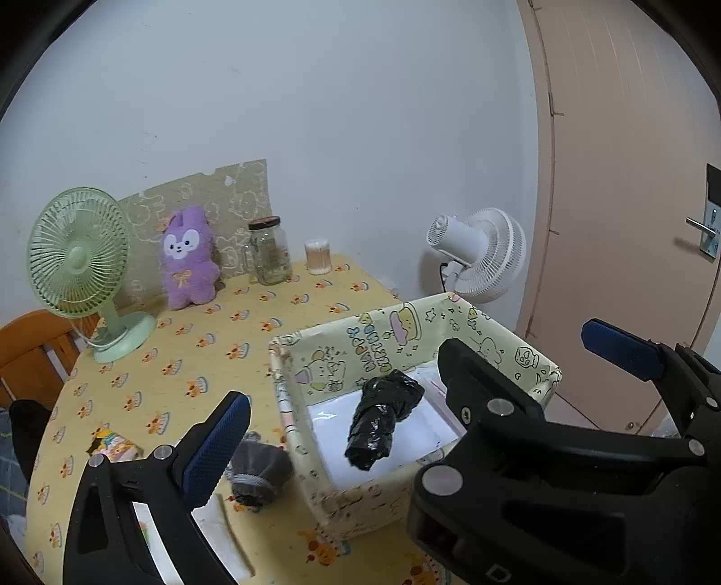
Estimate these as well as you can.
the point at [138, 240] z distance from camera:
496 mm.
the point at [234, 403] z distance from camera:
97 mm.
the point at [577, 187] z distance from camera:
751 mm.
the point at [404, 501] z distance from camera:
141 mm.
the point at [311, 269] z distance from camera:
630 mm.
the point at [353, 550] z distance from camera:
156 mm.
